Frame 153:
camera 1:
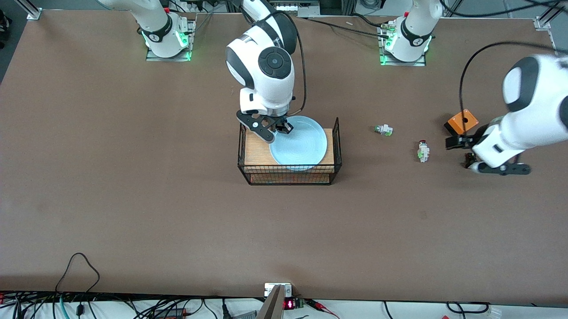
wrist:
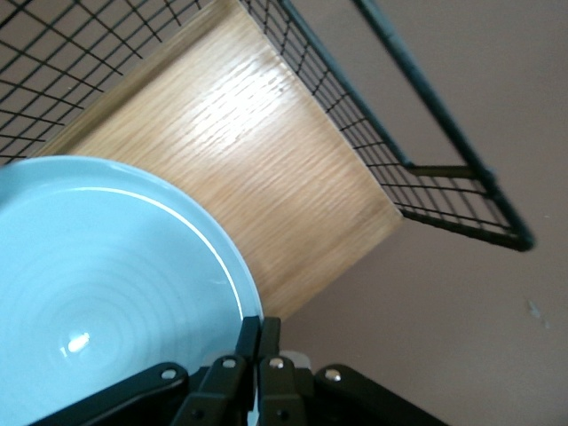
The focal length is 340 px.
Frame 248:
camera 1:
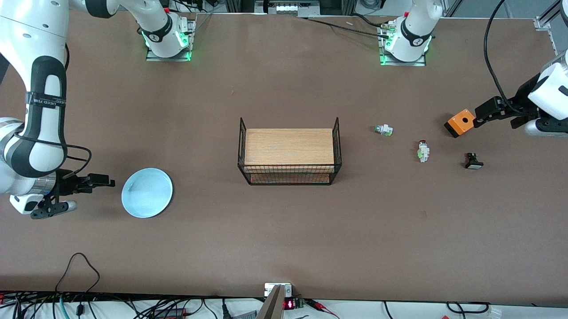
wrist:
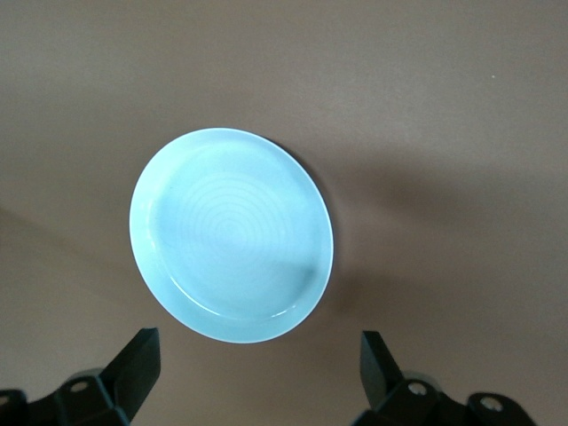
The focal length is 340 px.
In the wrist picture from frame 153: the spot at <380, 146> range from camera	338 millimetres
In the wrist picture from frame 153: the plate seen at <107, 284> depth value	171 millimetres
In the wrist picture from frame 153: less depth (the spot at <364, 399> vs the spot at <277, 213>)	the spot at <364, 399>
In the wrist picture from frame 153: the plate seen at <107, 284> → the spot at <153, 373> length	79 millimetres
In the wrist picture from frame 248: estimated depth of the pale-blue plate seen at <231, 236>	299 millimetres
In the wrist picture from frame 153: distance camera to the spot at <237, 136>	178 millimetres
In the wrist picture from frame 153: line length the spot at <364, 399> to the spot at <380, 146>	278 millimetres
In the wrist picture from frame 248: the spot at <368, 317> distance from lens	280 millimetres
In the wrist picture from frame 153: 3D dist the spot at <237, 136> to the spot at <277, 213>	45 millimetres
